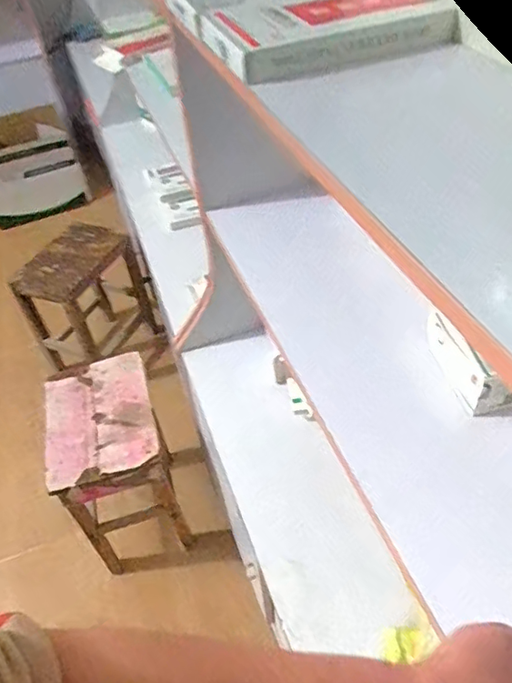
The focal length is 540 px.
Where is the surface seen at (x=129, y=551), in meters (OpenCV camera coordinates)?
(-0.302, 0.502, 1.309)

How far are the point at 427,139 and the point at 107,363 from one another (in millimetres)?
963

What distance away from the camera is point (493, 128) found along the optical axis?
56.9 cm

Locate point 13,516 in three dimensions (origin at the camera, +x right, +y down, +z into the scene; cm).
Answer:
(-84.1, 60.4, 189.4)

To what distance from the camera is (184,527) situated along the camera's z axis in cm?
130.7

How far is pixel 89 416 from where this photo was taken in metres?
1.195

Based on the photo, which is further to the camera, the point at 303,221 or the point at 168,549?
the point at 168,549

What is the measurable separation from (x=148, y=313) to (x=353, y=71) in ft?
4.553

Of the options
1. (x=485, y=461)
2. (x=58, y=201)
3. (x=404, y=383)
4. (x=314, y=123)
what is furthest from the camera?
(x=58, y=201)

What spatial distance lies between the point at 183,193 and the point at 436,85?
3.088ft

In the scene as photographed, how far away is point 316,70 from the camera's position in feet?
1.642

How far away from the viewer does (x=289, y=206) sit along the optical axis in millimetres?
915

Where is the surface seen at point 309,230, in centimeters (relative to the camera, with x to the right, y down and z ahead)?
(9.3, -19.3, 94.1)

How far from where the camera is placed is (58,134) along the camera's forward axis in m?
2.107

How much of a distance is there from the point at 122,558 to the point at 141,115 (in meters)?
1.187

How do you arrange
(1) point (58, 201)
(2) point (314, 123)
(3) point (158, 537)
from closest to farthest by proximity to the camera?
(2) point (314, 123) < (3) point (158, 537) < (1) point (58, 201)

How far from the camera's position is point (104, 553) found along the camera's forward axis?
1.289 meters

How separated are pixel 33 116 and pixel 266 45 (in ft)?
6.167

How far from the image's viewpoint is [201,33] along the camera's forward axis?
55.9 cm

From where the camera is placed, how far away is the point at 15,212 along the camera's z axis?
2.334m

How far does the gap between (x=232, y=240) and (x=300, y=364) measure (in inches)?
10.96

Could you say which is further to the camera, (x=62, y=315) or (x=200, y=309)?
(x=62, y=315)
